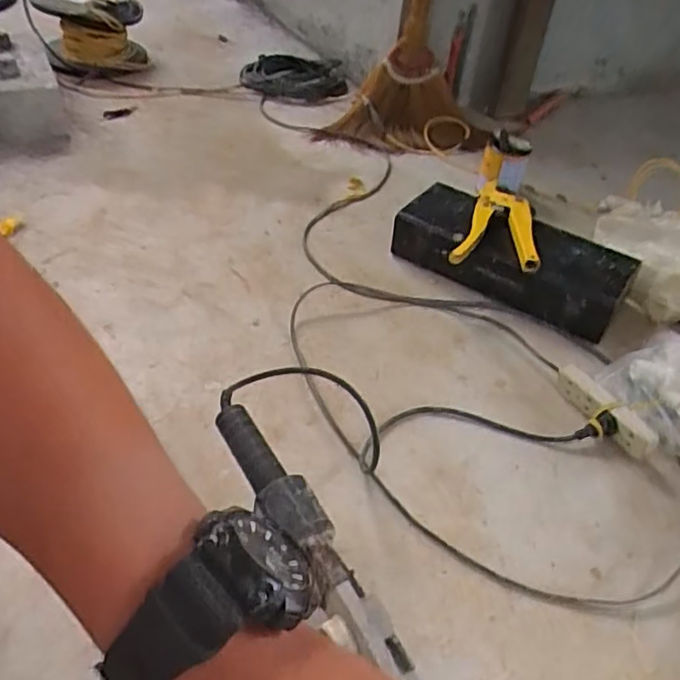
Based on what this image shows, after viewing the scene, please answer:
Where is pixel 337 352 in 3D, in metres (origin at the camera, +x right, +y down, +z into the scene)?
(-0.003, 0.017, 0.899)

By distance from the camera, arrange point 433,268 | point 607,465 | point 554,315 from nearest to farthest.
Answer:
1. point 607,465
2. point 554,315
3. point 433,268

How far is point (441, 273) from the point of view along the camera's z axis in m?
1.064

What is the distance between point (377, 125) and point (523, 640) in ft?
3.555

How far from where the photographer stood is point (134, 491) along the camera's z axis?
0.214 meters

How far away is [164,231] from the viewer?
3.477 ft

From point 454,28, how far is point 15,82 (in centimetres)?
95.3

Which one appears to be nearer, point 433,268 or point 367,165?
point 433,268

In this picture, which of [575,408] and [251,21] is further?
[251,21]

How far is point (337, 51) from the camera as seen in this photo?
1664mm

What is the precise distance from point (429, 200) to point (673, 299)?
0.424 m

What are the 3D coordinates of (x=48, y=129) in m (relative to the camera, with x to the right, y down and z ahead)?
(-0.571, -0.412, 1.250)

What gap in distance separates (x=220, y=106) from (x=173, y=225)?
48.9 cm

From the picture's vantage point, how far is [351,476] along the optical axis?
2.399ft

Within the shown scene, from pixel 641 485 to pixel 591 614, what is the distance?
0.639 ft

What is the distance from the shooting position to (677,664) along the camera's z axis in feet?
2.003

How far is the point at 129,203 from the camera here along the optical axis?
109.2 centimetres

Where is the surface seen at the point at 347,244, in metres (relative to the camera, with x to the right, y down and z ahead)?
(0.013, -0.171, 1.142)

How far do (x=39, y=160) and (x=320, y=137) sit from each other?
1.856 ft

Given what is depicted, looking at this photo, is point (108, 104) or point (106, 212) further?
point (108, 104)

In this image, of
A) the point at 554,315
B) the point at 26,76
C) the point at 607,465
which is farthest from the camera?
the point at 26,76

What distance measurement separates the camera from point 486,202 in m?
1.057

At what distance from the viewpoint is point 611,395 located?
829 mm
